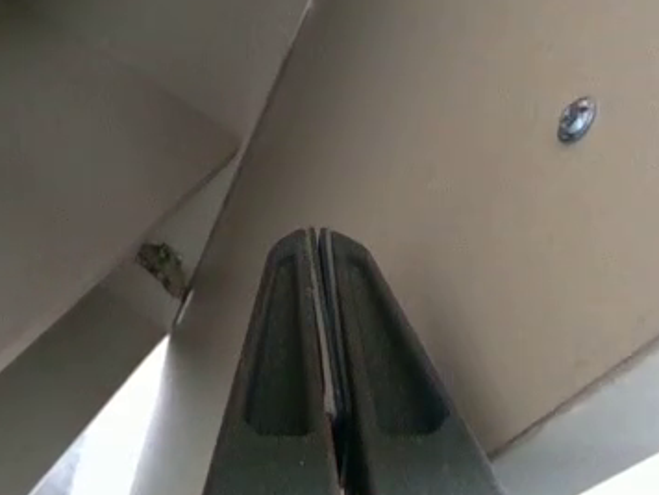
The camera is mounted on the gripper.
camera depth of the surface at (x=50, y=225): 33.7 cm.
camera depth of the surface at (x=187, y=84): 45.4 cm.
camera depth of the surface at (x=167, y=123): 44.0 cm.
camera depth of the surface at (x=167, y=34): 43.0 cm.
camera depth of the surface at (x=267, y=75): 43.2 cm.
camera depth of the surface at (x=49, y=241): 32.9 cm.
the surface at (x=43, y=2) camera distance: 43.8 cm.
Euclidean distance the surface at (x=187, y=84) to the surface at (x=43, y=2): 12.1 cm.
